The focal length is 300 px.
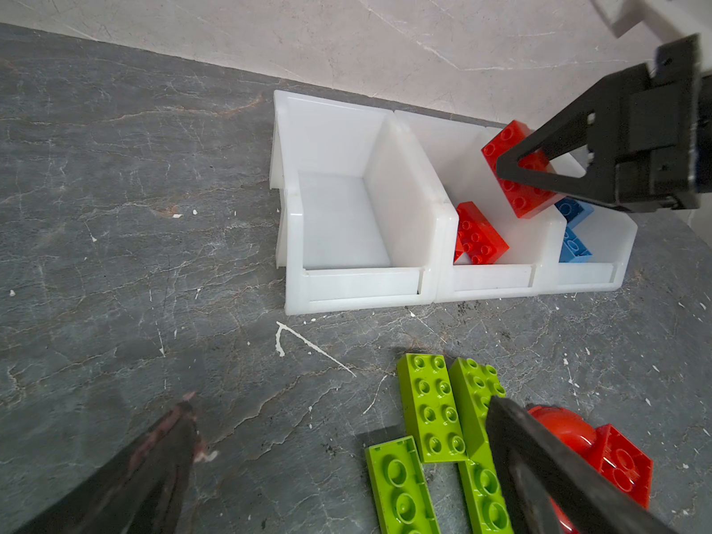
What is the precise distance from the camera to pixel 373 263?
28.4 centimetres

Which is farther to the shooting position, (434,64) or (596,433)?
(434,64)

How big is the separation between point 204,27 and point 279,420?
0.470 metres

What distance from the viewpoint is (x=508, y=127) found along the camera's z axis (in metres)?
0.229

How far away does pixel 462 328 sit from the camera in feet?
0.915

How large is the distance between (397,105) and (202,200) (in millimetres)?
360

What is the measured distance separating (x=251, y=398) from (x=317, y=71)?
460 mm

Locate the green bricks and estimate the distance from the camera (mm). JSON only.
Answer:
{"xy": [429, 406], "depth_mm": 209}

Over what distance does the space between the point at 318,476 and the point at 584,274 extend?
307 mm

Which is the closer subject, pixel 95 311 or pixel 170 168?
pixel 95 311

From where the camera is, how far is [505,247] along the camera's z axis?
0.305 m

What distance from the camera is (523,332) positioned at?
298 mm

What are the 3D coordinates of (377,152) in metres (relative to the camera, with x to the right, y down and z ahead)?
(0.022, -0.112, 0.308)

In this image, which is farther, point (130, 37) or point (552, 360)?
point (130, 37)

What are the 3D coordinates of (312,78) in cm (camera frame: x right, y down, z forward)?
(-7.1, -28.7, 47.1)

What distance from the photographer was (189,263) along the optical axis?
231mm

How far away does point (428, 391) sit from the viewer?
0.211m

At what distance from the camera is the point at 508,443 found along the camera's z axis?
8.6 centimetres
